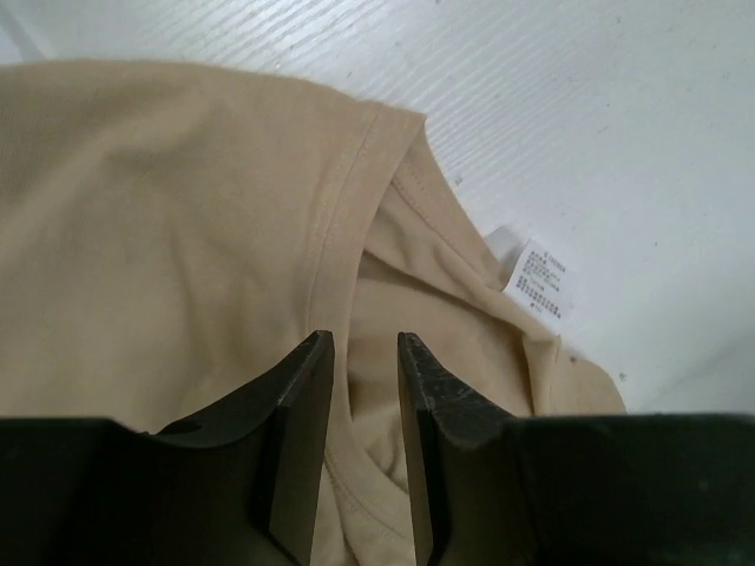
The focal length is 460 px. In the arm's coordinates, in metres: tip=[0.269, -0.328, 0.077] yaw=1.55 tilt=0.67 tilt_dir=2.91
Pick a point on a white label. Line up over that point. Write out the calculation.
White label: pixel (540, 285)
Spot straight below the gripper: (350, 304)
Offset right in the picture ≈ 0.082 m
Offset up in the picture ≈ 0.005 m
Picture right, in the arm's axes = (cos(yaw), sin(yaw)) = (cos(1.55), sin(1.55)) = (0.021, 1.000)
Picture up, in the arm's axes = (-sin(yaw), cos(yaw)) = (-1.000, 0.021)
Move = offset right · picture right + offset up · picture up = 0.082 · (0.021, 1.000) + 0.005 · (-1.000, 0.021) = (-0.003, 0.082) m
New position = tip + move = (0.269, -0.328) + (-0.003, 0.082) = (0.266, -0.246) m
Length of the move = √((-0.003)² + 0.082²) = 0.082 m
Lined up already (within 0.02 m)? 0.082 ≥ 0.02, so no
